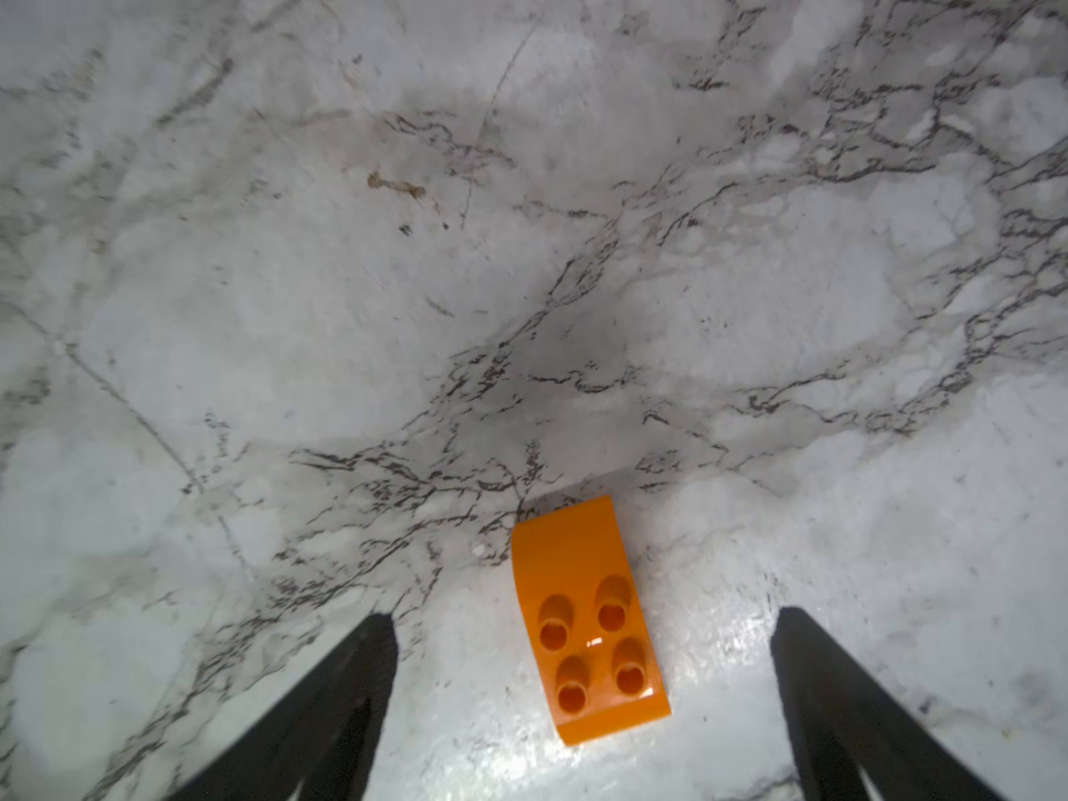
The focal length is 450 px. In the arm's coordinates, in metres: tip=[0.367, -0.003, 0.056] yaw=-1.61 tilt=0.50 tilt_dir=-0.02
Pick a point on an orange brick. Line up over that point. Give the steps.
Orange brick: at (586, 624)
Spot straight below the gripper: (585, 592)
Gap right in the image ≈ 0.000 m
Gap up in the image ≈ -0.007 m
Image right, in the arm's axes = (cos(yaw), sin(yaw)) = (cos(-1.61), sin(-1.61)) = (-0.039, -0.999)
Image up, in the arm's axes = (-sin(yaw), cos(yaw)) = (0.999, -0.039)
Move = gap right * image right + gap up * image up = 0.000 * (-0.039, -0.999) + (-0.007) * (0.999, -0.039) = (-0.007, 0.000) m
New position = tip + move = (0.367, -0.003) + (-0.007, 0.000) = (0.360, -0.003) m
Distance to move = sqrt((-0.007)^2 + 0.000^2) = 0.007 m
Lined up before the move (within 0.02 m)? 0.007 < 0.02, so yes
